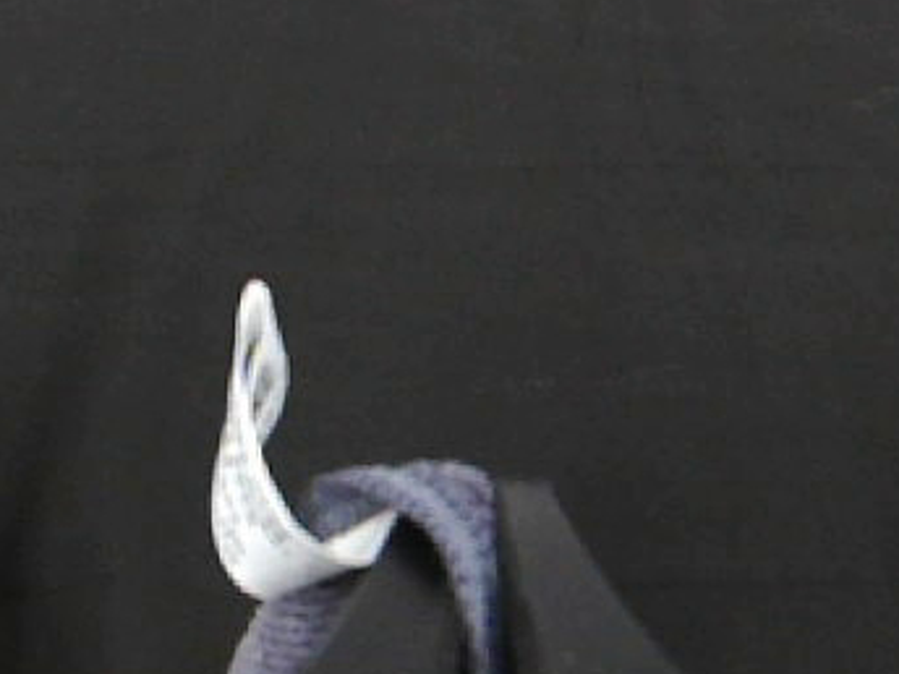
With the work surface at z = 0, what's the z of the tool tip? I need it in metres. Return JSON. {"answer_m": 0.454}
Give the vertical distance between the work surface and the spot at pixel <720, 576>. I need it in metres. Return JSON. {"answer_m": 0.000}
